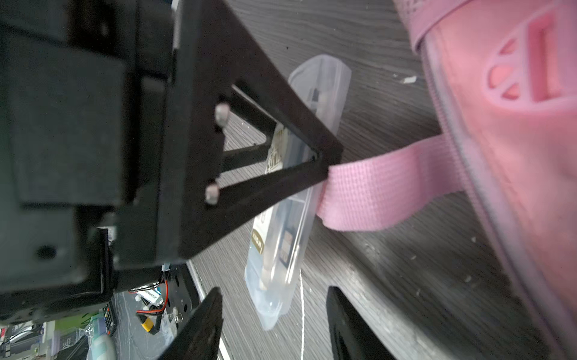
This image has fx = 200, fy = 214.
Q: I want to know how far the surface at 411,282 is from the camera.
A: 105 mm
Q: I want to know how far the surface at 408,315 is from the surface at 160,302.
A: 312 mm
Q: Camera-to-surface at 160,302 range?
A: 288 mm
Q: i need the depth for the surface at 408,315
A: 105 mm
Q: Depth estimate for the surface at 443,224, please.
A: 98 mm
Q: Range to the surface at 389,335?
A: 111 mm
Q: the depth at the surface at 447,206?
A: 97 mm
